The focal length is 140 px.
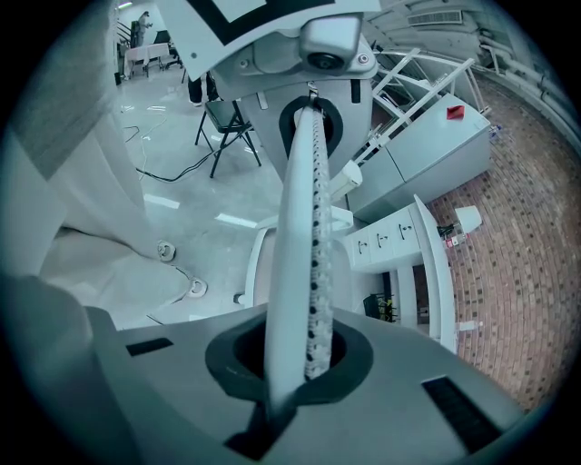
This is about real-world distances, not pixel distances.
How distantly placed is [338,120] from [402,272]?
1.43 metres

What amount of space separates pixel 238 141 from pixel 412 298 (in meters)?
2.14

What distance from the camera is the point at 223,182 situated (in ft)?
3.07

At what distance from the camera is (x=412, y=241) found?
2.309 ft

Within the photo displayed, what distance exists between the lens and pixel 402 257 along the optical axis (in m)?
0.77

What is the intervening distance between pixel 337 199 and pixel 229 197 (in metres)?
1.02

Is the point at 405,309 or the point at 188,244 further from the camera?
the point at 405,309

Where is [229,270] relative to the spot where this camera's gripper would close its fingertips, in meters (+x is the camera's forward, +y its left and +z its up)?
(0.654, 0.379, -0.171)

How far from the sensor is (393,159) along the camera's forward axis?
1001 mm

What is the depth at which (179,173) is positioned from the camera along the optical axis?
0.79 meters

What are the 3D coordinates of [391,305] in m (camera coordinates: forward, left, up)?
(1.184, -1.059, -0.784)

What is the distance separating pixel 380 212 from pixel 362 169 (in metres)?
0.51

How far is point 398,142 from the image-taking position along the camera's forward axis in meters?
0.94

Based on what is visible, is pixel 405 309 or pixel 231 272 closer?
pixel 231 272

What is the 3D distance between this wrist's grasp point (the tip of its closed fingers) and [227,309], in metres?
0.79

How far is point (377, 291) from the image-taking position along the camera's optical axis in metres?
1.28

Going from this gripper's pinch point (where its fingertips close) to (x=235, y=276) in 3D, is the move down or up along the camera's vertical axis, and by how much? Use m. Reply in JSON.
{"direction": "down", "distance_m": 0.210}

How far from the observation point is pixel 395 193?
1042 mm

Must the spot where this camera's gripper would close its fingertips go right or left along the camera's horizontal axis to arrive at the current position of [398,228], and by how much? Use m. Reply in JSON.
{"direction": "right", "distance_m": 0.736}

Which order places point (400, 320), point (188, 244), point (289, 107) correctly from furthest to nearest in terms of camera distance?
point (400, 320)
point (188, 244)
point (289, 107)

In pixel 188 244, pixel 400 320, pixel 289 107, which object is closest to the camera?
pixel 289 107

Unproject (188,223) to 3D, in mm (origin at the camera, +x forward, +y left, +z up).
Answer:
(735, 661, 57)

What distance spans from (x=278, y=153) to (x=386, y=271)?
1526 millimetres

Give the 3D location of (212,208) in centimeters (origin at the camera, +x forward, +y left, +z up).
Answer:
(83.8, 54.5, 16.6)

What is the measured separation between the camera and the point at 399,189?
0.98 meters

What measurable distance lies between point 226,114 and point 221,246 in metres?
0.84
